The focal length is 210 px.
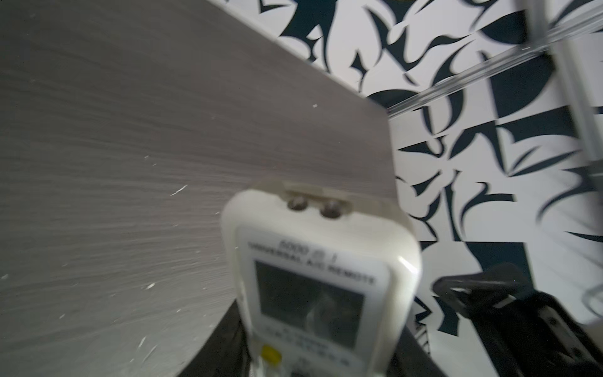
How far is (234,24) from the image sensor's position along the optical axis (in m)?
0.418

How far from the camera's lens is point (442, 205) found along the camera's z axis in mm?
700

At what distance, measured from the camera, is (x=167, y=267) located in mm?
278

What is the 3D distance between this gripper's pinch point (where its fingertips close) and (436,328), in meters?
0.824

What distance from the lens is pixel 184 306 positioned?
0.927 feet

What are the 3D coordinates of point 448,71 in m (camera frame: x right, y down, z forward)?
(0.442, -0.322, 0.672)

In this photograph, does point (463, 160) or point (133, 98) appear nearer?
point (133, 98)

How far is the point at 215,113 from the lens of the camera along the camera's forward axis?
35.9 centimetres

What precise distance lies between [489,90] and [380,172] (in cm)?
38.9

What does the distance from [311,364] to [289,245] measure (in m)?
0.043

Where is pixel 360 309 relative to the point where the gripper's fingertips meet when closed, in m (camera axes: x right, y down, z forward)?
(0.014, -0.020, -0.040)

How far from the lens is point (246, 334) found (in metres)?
0.070

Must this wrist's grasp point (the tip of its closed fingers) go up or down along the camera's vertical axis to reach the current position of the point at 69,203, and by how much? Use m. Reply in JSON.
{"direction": "up", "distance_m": 0.027}

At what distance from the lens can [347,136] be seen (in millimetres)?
607

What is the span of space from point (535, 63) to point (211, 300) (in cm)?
91.7

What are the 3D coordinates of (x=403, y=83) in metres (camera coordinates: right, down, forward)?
(0.316, -0.303, 0.711)

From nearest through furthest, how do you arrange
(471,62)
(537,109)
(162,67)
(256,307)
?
(256,307), (162,67), (537,109), (471,62)

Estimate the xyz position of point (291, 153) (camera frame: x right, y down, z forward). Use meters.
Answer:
(-0.038, -0.053, 0.455)

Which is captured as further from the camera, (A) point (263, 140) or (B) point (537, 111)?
(B) point (537, 111)

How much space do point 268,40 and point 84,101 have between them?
0.345 m

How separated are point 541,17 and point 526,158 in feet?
1.009

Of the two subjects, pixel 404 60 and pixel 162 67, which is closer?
pixel 162 67

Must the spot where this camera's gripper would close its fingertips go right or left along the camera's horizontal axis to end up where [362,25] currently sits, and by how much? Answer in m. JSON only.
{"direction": "right", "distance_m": 0.127}

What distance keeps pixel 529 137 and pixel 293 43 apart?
2.176 feet

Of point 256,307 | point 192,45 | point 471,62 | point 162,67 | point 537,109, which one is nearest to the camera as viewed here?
point 256,307

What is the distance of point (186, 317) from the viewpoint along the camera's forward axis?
28.3 centimetres

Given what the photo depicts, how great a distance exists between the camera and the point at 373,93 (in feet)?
2.449
